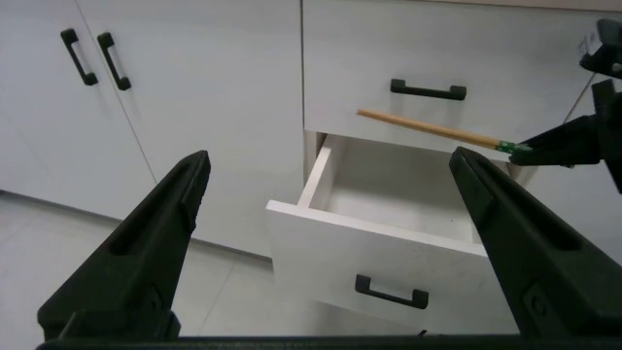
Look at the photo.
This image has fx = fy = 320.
Is the point at 195,265 more distant from the camera than 83 inches?
(A) No (B) Yes
A
What's the range from the camera to the point at 320,158?
(A) 12 inches (B) 21 inches (C) 72 inches (D) 39 inches
B
distance the point at 222,191 and the point at 320,158
(A) 11 inches (B) 20 inches
A
The point at 222,191 — depth?
(A) 28 inches (B) 41 inches (C) 92 inches (D) 62 inches
A
What's the camera depth reading for the point at 409,97?
(A) 39 inches (B) 8 inches (C) 18 inches
C
Depth reading at the point at 552,23?
(A) 14 inches (B) 31 inches
A
Camera distance of the point at 373,219?
(A) 12 inches (B) 47 inches (C) 93 inches (D) 24 inches
D
So how far away from us is the point at 509,76 in this picture?
(A) 16 inches (B) 28 inches
A
